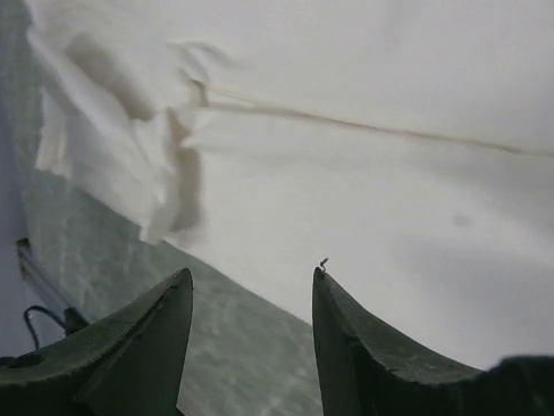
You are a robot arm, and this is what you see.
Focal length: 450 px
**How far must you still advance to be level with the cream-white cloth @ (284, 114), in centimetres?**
11.5

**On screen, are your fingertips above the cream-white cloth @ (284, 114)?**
no

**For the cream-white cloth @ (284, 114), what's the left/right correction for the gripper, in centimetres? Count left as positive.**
-1.4

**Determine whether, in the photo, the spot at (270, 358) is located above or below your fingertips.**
below

